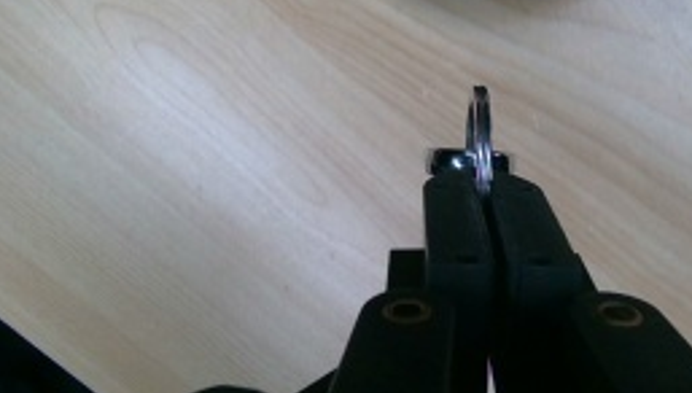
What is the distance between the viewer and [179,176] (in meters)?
0.259

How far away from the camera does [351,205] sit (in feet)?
0.807

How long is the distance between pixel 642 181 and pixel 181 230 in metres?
0.193

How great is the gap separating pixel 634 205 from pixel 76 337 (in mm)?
247

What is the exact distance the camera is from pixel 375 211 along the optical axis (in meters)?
0.244

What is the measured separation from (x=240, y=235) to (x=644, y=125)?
0.172 meters

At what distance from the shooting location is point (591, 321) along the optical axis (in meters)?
0.068

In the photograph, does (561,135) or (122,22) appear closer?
(561,135)

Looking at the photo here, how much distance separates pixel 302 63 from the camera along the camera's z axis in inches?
9.58

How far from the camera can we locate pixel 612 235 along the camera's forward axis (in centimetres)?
22.6

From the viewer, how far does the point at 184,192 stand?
0.851ft

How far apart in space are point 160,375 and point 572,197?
19.4 centimetres

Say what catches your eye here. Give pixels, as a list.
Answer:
- thin silver key ring (480, 141)

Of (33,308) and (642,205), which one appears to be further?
(33,308)

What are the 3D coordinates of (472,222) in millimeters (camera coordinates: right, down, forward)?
(20, 4, 90)

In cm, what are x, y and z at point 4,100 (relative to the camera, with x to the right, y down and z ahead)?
(-14.3, -4.1, 27.1)

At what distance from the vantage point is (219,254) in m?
0.259

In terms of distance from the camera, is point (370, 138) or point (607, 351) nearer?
point (607, 351)
